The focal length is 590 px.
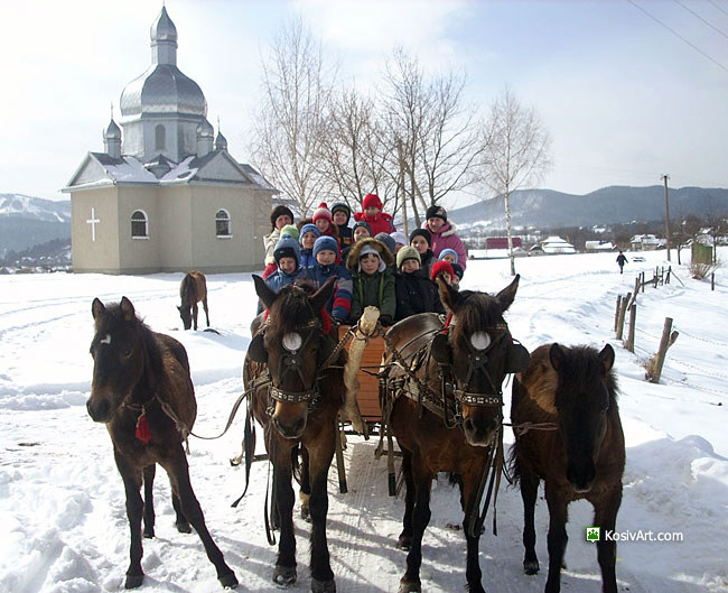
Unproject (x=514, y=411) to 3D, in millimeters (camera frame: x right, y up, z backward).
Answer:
(1113, -852, -4328)

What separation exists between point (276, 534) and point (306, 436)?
1164 mm

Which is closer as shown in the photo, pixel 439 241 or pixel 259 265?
pixel 439 241

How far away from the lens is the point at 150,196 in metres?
32.1

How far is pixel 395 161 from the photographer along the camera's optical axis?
2172cm

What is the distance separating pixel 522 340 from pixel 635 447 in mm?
7221

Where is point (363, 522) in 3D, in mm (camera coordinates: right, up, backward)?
(-5, -1832, -4746)

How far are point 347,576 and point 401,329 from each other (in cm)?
195

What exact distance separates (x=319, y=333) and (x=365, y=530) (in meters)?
1.83

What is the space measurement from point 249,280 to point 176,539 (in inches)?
1000

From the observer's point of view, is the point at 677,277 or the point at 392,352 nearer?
the point at 392,352

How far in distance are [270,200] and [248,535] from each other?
25.2 meters

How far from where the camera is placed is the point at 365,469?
19.5 ft

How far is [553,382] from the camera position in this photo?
3955mm

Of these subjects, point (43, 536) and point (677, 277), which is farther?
point (677, 277)

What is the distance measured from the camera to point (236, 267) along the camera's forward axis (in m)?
33.3

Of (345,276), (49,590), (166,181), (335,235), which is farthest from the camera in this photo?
(166,181)

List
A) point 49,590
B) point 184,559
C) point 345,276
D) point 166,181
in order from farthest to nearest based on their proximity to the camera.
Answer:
1. point 166,181
2. point 345,276
3. point 184,559
4. point 49,590

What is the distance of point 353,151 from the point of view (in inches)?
847

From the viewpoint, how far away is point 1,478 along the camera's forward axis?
5062 mm

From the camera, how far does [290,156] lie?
77.9 feet

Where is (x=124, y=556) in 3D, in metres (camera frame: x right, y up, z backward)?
(-1.68, -1.82, -4.11)

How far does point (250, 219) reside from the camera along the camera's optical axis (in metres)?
33.3
